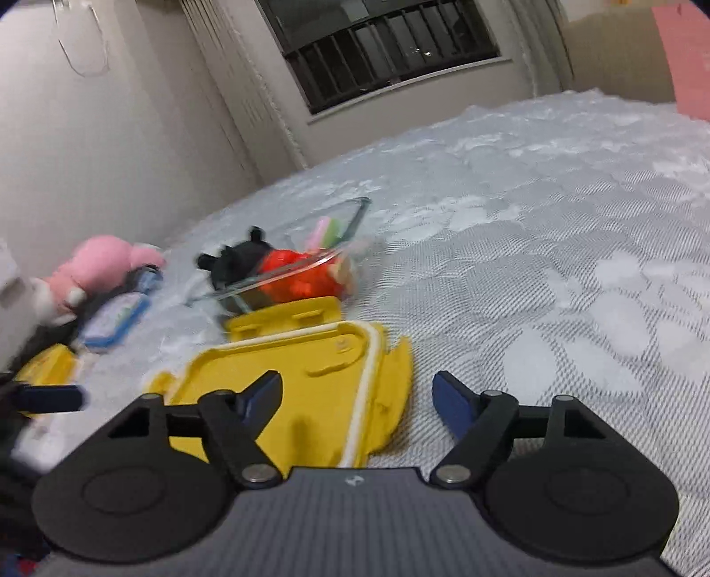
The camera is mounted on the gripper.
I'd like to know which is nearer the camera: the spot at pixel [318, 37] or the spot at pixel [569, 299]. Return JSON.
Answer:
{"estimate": "spot at pixel [569, 299]"}
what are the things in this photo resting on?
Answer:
a quilted light grey bed or mattress
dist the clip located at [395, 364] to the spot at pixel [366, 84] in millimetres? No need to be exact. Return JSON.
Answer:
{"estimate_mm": 2267}
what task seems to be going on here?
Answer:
the gripper seems to be working around a clear container of small toys and its lid, maybe packing or unpacking it.
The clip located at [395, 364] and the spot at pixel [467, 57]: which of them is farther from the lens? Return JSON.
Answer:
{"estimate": "spot at pixel [467, 57]"}
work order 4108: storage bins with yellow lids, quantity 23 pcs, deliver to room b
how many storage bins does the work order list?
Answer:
23 pcs
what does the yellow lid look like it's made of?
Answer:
it looks like it's made of plastic.
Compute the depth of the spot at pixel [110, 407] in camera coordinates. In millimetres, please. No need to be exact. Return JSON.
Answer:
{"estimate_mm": 297}
